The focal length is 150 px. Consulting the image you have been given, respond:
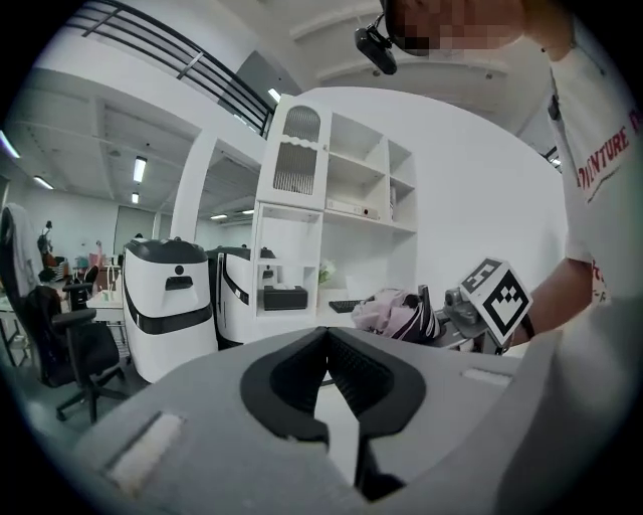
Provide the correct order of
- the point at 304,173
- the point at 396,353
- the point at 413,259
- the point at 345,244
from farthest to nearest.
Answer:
the point at 345,244 > the point at 413,259 > the point at 304,173 > the point at 396,353

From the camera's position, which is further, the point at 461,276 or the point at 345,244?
the point at 345,244

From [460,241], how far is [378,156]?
75.5 cm

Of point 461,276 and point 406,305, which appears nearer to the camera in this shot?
point 406,305

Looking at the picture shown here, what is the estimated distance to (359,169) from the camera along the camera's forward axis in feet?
2.70

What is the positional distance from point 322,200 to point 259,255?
1.228 ft

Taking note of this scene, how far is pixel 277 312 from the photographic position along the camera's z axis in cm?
69.0

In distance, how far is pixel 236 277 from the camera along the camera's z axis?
46.97 inches

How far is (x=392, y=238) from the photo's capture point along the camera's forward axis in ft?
3.78

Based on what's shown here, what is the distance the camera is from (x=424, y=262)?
0.88 metres

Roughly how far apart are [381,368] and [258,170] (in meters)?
2.86

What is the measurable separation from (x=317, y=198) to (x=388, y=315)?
610 mm

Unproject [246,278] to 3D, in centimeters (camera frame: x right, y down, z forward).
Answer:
(-64.8, 19.8, 120.1)

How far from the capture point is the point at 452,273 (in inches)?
27.74

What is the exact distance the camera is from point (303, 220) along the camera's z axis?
83.0cm

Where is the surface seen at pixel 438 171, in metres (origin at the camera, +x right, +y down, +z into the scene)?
(0.786, -0.568, 0.806)

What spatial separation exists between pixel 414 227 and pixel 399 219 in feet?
0.50

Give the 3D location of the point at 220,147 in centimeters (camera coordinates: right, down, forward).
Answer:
(-135.6, -142.8, 153.2)

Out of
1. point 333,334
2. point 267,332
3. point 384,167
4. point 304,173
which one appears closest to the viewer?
point 333,334

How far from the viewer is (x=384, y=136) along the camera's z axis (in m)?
0.84

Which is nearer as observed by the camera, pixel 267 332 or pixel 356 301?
pixel 267 332

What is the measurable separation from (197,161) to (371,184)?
1.81 meters

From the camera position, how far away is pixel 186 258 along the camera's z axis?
2.362 feet
